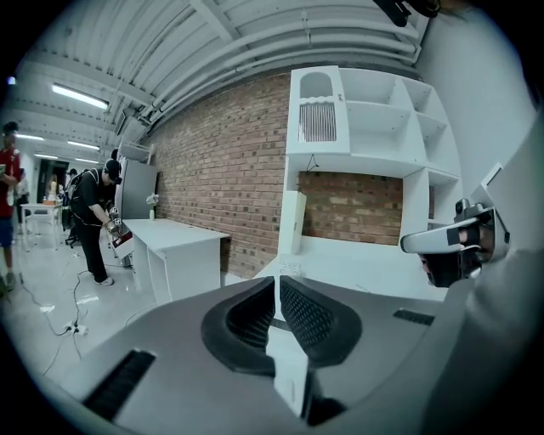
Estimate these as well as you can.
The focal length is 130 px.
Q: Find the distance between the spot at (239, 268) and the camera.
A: about 106.0 centimetres
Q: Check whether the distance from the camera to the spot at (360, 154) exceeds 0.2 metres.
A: yes
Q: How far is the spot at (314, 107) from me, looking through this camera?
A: about 52.6 centimetres
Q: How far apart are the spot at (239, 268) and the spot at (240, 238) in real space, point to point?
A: about 27.8 centimetres
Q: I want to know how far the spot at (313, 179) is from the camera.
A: about 84.3 centimetres
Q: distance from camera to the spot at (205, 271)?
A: about 84.6 centimetres
